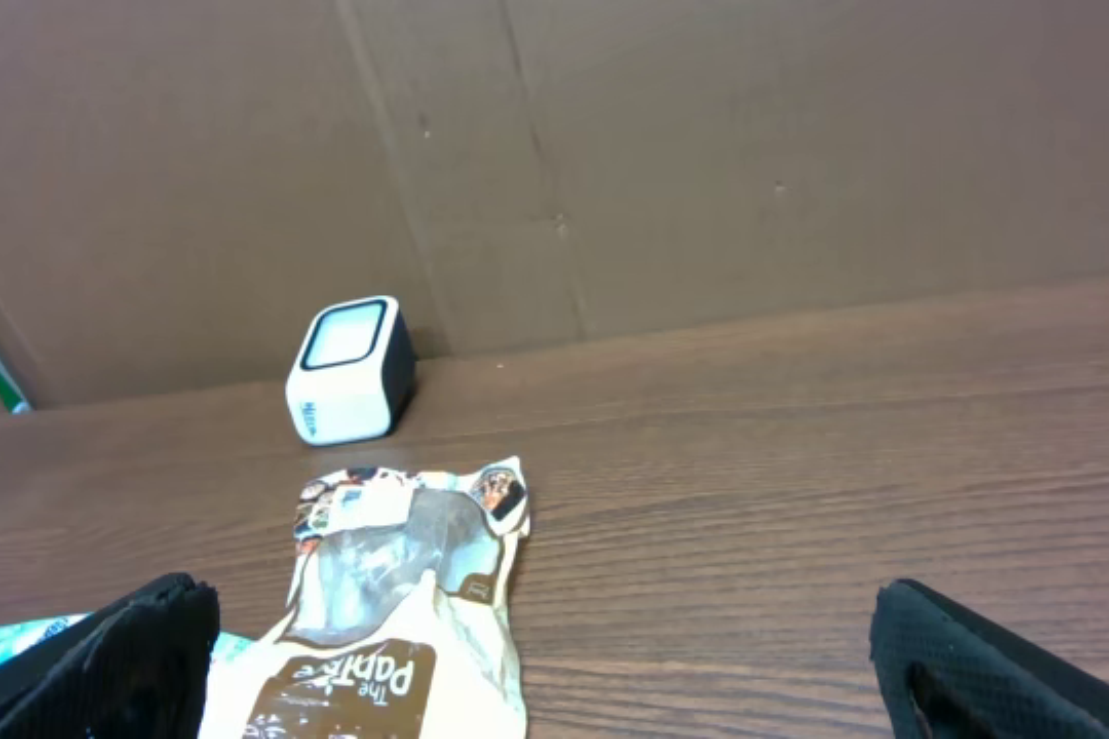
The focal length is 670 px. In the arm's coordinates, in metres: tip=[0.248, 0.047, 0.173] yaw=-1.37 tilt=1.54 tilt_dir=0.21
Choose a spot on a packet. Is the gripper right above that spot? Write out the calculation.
Packet: pixel (387, 664)
Spot straight below the gripper: below the picture
Offset right in the picture ≈ -0.112 m
Offset up in the picture ≈ 0.130 m
Picture right, in the arm's axes = (cos(yaw), sin(yaw)) = (cos(-1.37), sin(-1.37)) = (0.199, -0.980)
Picture up, in the arm's axes = (-sin(yaw), cos(yaw)) = (0.980, 0.199)
Move = offset right · picture right + offset up · picture up = -0.112 · (0.199, -0.980) + 0.130 · (0.980, 0.199) = (0.105, 0.136) m
Goal = tip + move = (0.248, 0.047) + (0.105, 0.136) = (0.353, 0.183) m
Distance to move = √(0.105² + 0.136²) = 0.172 m
Lined up (within 0.02 m)? 0.172 ≥ 0.02, so no
